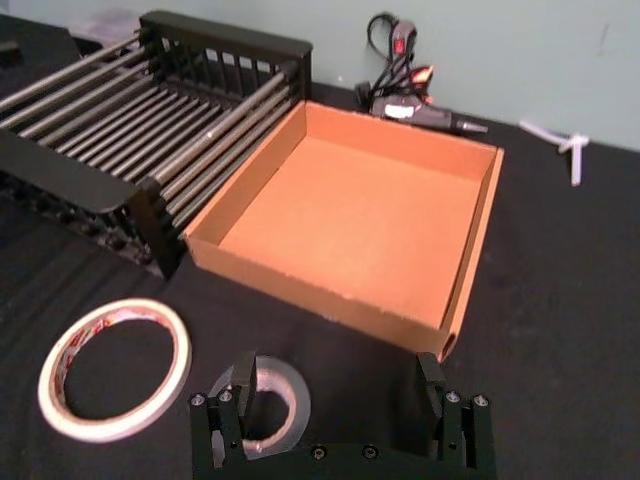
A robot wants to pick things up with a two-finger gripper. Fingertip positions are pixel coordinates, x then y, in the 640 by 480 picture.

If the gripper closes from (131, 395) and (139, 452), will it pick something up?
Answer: Yes

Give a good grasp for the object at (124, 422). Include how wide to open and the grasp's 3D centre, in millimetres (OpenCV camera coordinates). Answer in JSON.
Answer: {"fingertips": [[35, 439], [88, 394]], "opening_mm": 34, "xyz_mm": [-158, 104, 238]}

